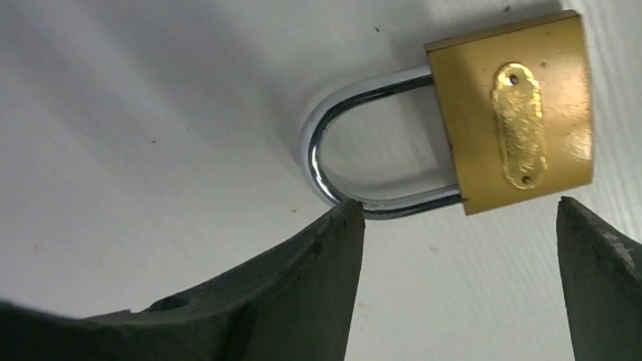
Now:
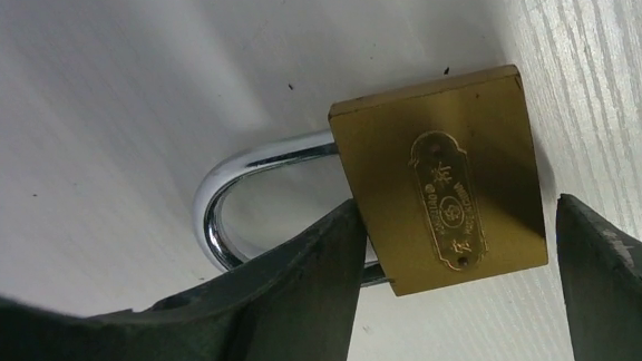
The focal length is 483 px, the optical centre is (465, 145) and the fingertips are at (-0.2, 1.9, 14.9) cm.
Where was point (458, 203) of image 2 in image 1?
[528, 126]
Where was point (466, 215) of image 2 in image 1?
[533, 137]
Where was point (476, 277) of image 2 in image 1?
[536, 195]
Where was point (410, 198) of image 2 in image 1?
[489, 122]
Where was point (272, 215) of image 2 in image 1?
[364, 145]
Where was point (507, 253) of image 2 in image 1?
[561, 173]
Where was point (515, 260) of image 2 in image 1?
[567, 179]
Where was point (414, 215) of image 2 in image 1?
[491, 137]
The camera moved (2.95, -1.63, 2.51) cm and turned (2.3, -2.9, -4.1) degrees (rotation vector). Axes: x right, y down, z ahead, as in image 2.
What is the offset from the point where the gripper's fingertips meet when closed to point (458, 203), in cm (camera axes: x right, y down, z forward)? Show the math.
In image 1: (528, 126)
Lens distortion: small
With the camera's turn undone = (528, 126) rotated by (-2.3, 2.9, 4.1) degrees = (554, 151)
Parallax in x = 554 - 458 = 96 px
Pixels from centre = 554 - 465 = 89 px
Depth = (focal length · move right - pixels from centre · move ahead) / parallax = (483 · 2.95 - 89 · 2.51) / 96 = (1424.85 - 223.39) / 96 = 1201.46 / 96 = 12.5 cm
Right of the camera = (x - centre x) · depth / focal length = (458 - 465) · 12.5 / 483 = -0.2 cm
Down from the camera = (y - centre y) · depth / focal length = (203 - 145) · 12.5 / 483 = 1.5 cm
From the fingertips = (right, down, depth) - fingertips = (-0.2, 1.5, 12.5) - (-0.2, 1.9, 14.9) = (0.0, -0.4, -2.4) cm
Between the fingers? no
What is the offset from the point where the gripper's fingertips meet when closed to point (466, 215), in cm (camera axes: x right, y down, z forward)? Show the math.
In image 1: (533, 137)
Lens distortion: small
With the camera's turn undone = (533, 137) rotated by (-2.3, 2.9, 4.1) degrees = (558, 162)
Parallax in x = 558 - 466 = 92 px
Pixels from centre = 558 - 465 = 93 px
Depth = (focal length · move right - pixels from centre · move ahead) / parallax = (483 · 2.95 - 93 · 2.51) / 92 = (1424.85 - 233.43) / 92 = 1191.42 / 92 = 13.0 cm
Right of the camera = (x - centre x) · depth / focal length = (466 - 465) · 13.0 / 483 = 0.0 cm
Down from the camera = (y - centre y) · depth / focal length = (215 - 145) · 13.0 / 483 = 1.9 cm
From the fingertips = (right, down, depth) - fingertips = (0.0, 1.9, 13.0) - (-0.2, 1.9, 14.9) = (0.2, 0.0, -1.9) cm
Between the fingers? maybe
